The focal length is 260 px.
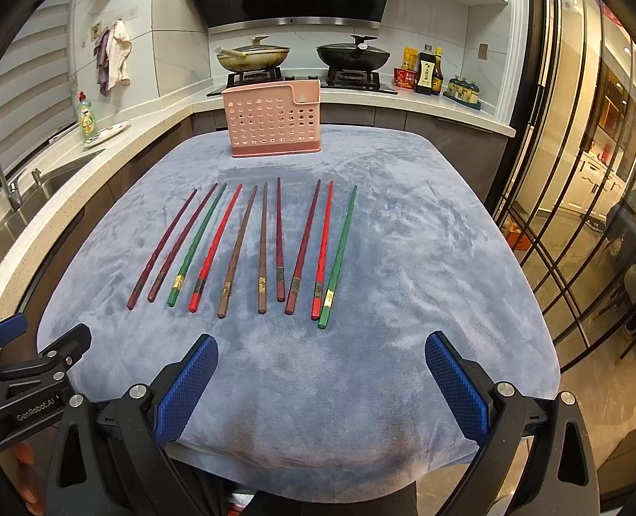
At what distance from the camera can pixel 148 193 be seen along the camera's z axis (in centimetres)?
40.4

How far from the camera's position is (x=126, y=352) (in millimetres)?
192

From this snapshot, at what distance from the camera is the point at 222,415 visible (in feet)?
0.535

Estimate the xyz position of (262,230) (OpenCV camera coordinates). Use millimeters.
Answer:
(-67, -34, 309)

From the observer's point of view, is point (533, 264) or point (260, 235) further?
point (533, 264)

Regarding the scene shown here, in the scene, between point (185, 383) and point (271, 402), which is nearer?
point (185, 383)

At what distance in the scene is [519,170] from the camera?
82.3 centimetres

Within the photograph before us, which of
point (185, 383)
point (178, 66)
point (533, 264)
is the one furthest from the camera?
point (533, 264)

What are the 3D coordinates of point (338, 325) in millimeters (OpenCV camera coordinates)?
(18, 60, 222)

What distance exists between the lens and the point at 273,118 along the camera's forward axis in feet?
1.415

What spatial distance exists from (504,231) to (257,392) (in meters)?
1.348

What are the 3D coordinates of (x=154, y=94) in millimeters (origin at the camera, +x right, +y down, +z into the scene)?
(-626, -632, 688)

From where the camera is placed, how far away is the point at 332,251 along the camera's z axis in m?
0.286

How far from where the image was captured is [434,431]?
0.150 metres

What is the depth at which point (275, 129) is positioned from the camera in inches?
17.57

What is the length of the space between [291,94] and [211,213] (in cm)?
26.0

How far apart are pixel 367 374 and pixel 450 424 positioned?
0.274 feet

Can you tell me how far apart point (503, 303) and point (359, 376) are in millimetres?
186

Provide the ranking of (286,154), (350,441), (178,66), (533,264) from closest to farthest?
1. (350,441)
2. (286,154)
3. (178,66)
4. (533,264)

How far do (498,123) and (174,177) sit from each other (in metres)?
1.170

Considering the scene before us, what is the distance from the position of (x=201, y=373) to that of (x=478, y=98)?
145.2cm

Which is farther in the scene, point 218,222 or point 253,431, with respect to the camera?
point 218,222

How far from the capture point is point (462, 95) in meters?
0.951
